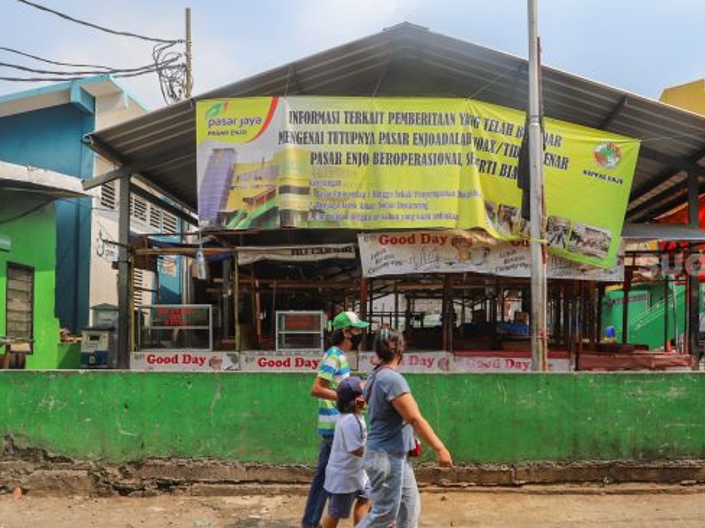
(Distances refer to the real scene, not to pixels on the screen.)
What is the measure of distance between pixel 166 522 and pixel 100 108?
13.8 metres

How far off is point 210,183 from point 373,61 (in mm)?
3139

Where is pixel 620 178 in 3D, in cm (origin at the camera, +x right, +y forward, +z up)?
(407, 1153, 131)

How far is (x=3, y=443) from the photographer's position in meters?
7.28

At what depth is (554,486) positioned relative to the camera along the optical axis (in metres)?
6.92

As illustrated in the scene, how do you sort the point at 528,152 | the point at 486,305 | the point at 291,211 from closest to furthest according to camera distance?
the point at 528,152, the point at 291,211, the point at 486,305

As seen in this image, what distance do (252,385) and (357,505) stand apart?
83.2 inches

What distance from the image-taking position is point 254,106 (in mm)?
11428

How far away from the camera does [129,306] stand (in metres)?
12.7

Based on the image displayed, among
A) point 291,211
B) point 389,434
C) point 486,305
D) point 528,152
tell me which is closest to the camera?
point 389,434

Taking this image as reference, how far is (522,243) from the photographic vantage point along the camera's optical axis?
11.6 m

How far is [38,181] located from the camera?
11.9 m

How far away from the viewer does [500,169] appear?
37.1 feet

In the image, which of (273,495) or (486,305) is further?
(486,305)

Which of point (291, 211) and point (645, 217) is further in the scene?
point (645, 217)

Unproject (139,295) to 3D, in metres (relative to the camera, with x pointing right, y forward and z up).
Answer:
(-5.38, 19.94, -0.79)

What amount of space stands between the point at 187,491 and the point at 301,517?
4.21 ft

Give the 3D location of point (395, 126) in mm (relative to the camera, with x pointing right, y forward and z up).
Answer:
(623, 11241, 2009)

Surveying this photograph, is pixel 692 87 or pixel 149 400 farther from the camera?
pixel 692 87

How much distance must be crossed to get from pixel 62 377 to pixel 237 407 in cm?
163

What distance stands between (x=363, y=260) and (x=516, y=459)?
5.18 metres

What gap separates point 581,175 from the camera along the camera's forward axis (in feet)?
37.5

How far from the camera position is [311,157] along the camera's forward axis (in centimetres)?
1130
